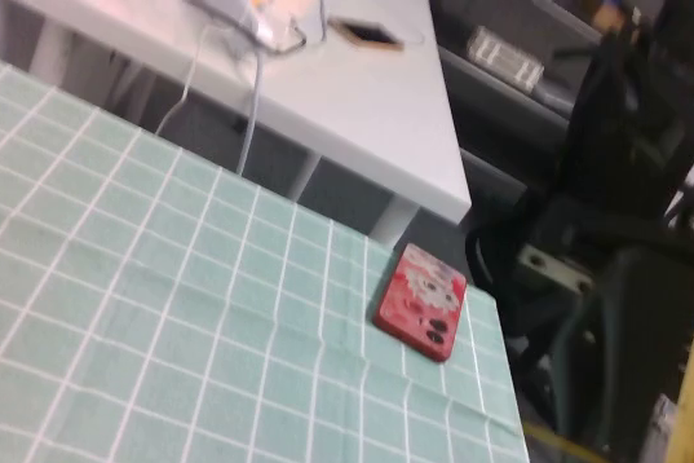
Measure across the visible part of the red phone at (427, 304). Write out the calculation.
Actual size ~ 7.8 cm
Edges: (385, 284), (459, 319)
Size in pixels = sqrt((459 - 385)**2 + (319 - 284)**2) = 82 px
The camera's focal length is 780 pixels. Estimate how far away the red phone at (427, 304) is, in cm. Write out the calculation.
Depth = focal length * actual size / size in pixels = 780 * 7.8 / 82 = 74.2 cm
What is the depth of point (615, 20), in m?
2.369
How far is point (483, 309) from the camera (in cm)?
79.6
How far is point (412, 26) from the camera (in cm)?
151.5
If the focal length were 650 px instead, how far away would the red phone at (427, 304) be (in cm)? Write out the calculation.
Depth = focal length * actual size / size in pixels = 650 * 7.8 / 82 = 61.8 cm
